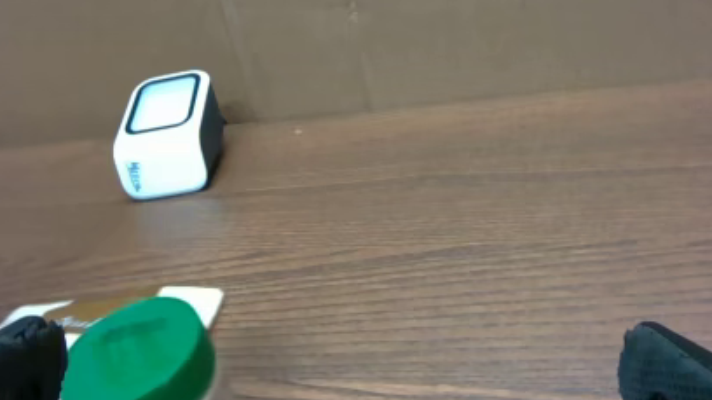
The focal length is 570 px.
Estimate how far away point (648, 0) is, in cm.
54.9
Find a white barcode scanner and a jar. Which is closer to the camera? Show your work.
White barcode scanner: pixel (170, 133), depth ≈ 55.3 cm
Jar: pixel (145, 399), depth ≈ 23.5 cm
Comparison: 23.5 < 55.3
Answer: jar
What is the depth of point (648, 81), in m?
0.585
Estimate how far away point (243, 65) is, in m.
0.682
